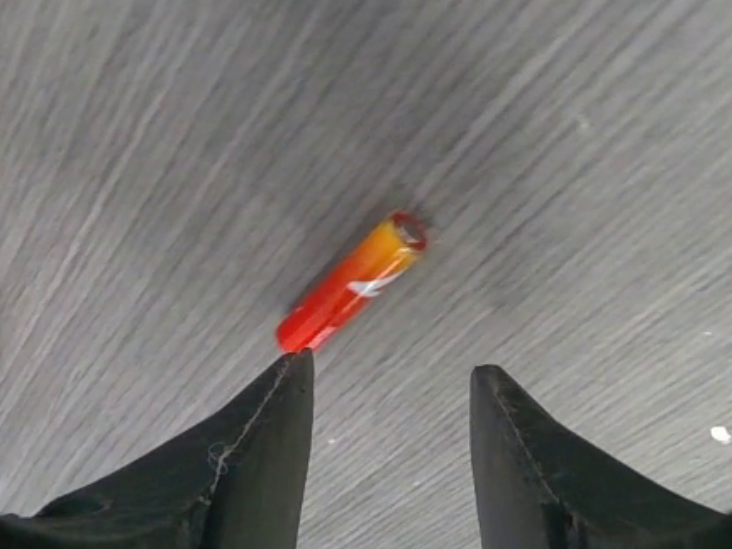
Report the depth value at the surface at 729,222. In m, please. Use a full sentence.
Relative to the camera, the surface at 729,222 sits at a depth of 0.136 metres.
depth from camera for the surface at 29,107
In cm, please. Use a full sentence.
Seen from the camera, the surface at 29,107 lies at a depth of 15.8 centimetres.
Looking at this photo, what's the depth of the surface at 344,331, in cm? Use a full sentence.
The distance between the lens and the surface at 344,331 is 17.2 centimetres.
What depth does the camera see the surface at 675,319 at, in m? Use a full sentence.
The surface at 675,319 lies at roughly 0.151 metres from the camera.
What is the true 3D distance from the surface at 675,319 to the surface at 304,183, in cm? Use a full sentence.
The straight-line distance between the surface at 675,319 and the surface at 304,183 is 8.3 centimetres.
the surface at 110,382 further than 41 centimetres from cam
No
